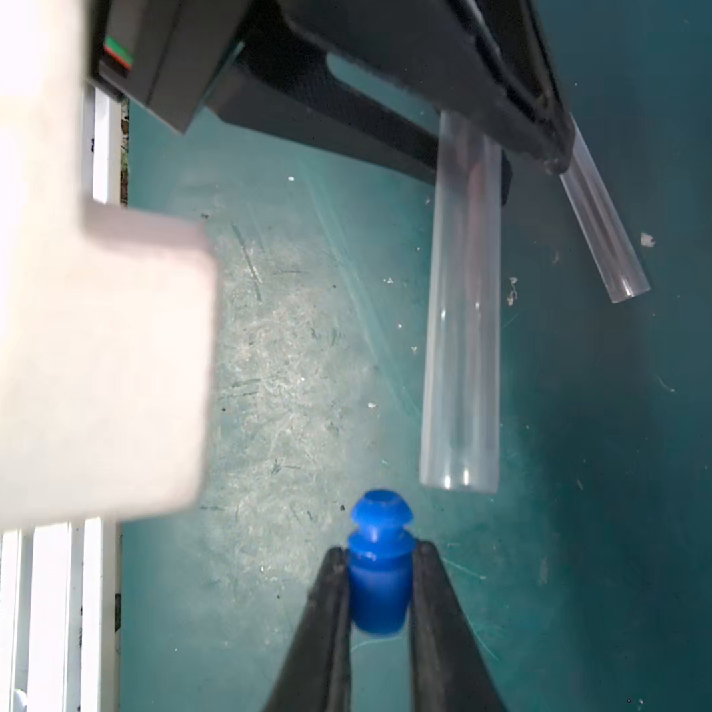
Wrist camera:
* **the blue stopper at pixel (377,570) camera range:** 3in.
